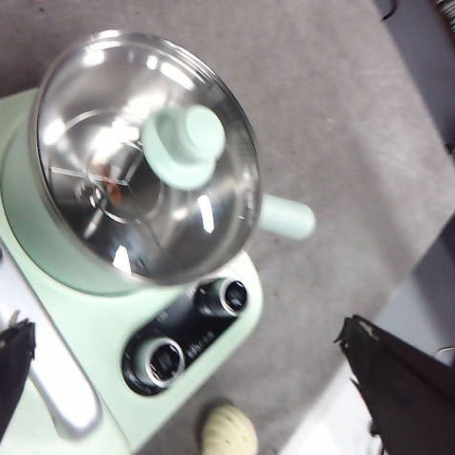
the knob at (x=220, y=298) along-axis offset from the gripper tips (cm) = 20.5
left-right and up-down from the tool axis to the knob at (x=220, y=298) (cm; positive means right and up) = [2.3, -10.6]
